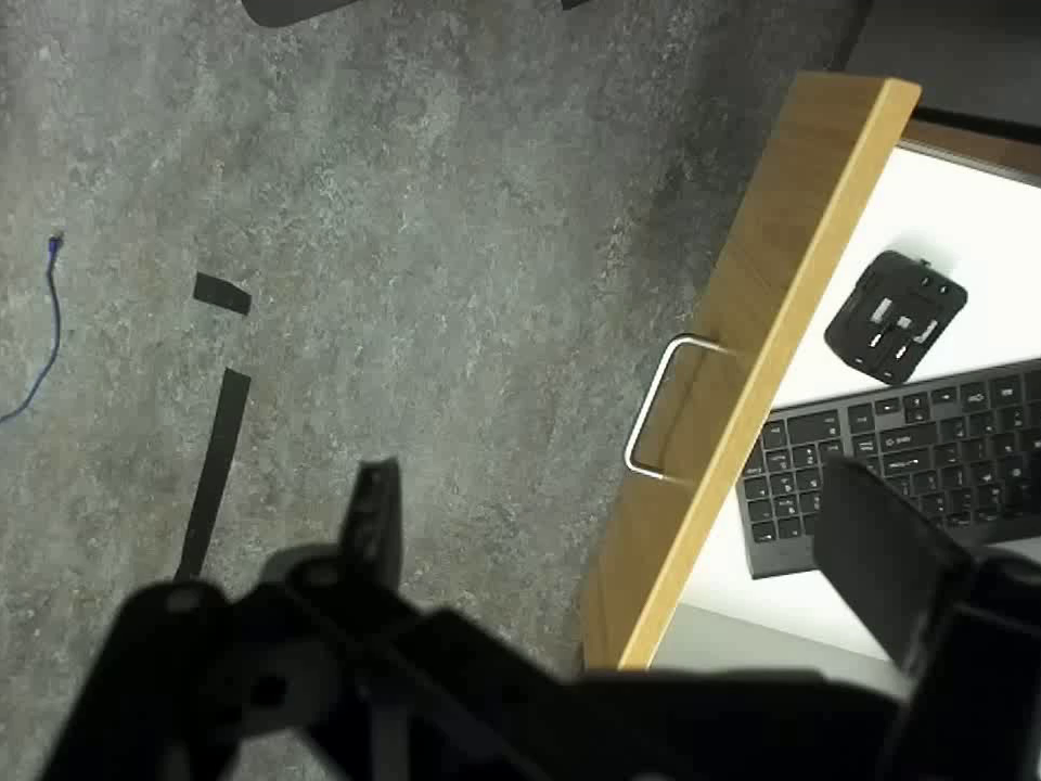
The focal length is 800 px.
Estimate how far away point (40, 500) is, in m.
1.593
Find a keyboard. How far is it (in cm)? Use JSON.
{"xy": [982, 457], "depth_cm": 55.9}
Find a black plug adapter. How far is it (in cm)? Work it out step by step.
Pixel: (898, 317)
Edge pixels: (858, 370), (929, 266)
Apparent span = √((929 − 858)² + (370 − 266)²) = 126 px
Actual span ≈ 7.6 cm
Depth = focal length × actual span ÷ apparent span = 800 × 7.6 ÷ 126 = 48.3 cm
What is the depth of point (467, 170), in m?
1.245
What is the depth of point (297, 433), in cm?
146.8
